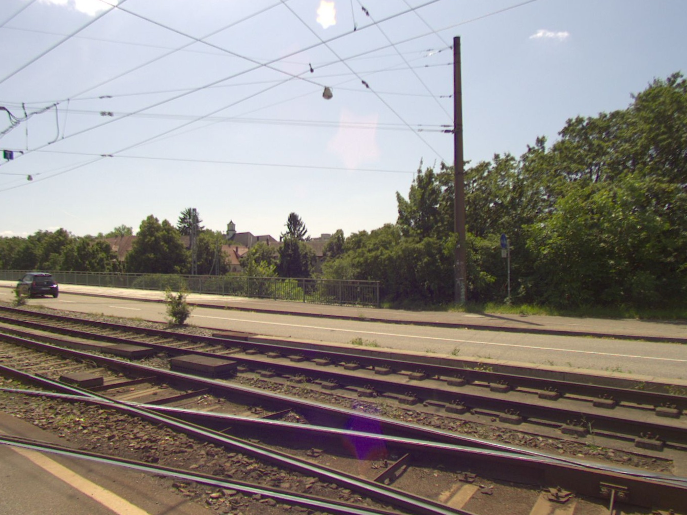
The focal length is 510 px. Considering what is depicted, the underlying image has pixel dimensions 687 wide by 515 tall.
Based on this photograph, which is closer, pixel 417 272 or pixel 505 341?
pixel 505 341

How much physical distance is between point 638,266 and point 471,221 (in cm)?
723

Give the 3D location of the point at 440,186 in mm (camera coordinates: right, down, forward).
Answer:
(4788, -3427, 25800)

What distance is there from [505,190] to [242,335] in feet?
54.8

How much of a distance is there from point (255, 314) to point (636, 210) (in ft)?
48.7

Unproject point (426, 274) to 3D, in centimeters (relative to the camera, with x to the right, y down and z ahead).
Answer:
(365, 72, 2300)

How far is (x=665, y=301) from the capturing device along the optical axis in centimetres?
2109

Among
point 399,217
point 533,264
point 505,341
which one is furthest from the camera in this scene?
point 399,217

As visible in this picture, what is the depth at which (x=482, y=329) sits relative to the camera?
15.2 metres

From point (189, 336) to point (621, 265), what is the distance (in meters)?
17.4

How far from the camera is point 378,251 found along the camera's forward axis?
24550mm

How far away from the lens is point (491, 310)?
21.0 meters

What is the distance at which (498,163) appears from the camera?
27.1 metres

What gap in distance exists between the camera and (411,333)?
14211 millimetres

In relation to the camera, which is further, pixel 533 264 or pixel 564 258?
pixel 533 264

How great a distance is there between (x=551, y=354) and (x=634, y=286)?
12.4 m

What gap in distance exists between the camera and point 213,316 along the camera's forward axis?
760 inches

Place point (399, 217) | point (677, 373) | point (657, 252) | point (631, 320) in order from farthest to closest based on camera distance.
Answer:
point (399, 217) → point (657, 252) → point (631, 320) → point (677, 373)

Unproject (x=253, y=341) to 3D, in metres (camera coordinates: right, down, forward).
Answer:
(-1.95, 1.76, 10.82)

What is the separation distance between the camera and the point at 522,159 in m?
28.3

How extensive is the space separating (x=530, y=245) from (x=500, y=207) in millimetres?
4383

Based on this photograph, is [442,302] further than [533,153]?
No

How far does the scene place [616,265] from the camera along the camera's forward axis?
21.2m
